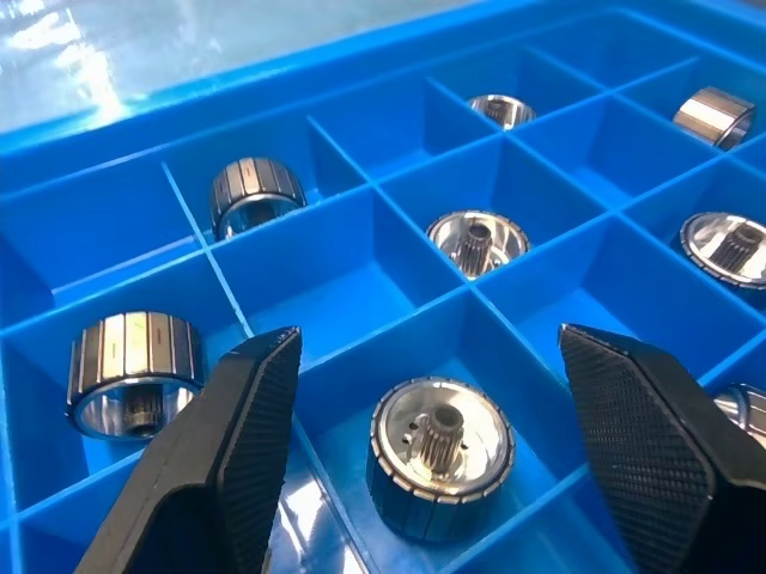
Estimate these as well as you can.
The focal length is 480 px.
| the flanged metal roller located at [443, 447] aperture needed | 3.2 cm |
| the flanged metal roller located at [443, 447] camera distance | 10.4 cm |
